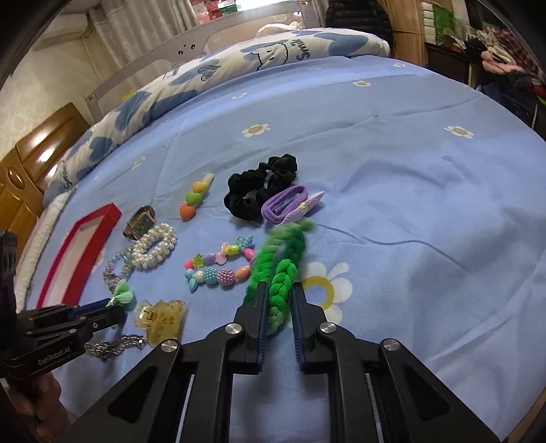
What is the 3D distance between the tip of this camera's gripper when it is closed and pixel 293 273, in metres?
0.017

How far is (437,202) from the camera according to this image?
14.0 cm

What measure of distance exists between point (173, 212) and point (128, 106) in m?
0.860

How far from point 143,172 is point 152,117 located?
0.545 meters

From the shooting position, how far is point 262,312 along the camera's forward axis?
0.093 meters

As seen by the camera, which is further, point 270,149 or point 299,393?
point 270,149

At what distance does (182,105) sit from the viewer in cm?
66.1

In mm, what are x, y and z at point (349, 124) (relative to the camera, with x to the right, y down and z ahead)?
(104, -158, 261)

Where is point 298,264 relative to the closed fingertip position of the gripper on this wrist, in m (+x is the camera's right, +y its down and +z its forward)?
(0.012, -0.017, 0.004)

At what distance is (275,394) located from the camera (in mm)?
91

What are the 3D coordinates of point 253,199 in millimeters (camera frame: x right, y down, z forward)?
(-21, -30, 176)

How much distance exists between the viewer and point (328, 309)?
0.116 m

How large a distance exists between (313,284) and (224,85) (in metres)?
0.832

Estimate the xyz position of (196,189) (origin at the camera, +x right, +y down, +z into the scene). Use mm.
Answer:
(-97, -52, 232)

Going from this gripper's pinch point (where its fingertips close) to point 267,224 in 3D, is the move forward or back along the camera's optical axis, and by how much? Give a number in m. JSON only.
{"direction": "forward", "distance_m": 0.051}

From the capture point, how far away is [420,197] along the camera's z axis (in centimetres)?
15.1

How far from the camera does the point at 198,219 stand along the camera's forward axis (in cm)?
21.5

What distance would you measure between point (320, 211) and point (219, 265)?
0.095 metres

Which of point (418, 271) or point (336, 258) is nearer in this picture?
point (418, 271)

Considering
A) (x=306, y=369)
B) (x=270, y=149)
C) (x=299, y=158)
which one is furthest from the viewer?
(x=270, y=149)

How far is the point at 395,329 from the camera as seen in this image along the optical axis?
0.305 ft

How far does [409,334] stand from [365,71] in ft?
2.322

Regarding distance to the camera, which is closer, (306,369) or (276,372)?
(306,369)

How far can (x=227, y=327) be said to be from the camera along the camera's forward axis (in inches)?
3.08

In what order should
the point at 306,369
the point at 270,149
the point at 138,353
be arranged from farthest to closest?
the point at 270,149, the point at 138,353, the point at 306,369

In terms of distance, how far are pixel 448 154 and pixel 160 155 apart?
515 mm

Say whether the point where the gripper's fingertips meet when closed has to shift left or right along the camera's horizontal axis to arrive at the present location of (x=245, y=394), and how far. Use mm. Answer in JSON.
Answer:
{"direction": "left", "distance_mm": 20}
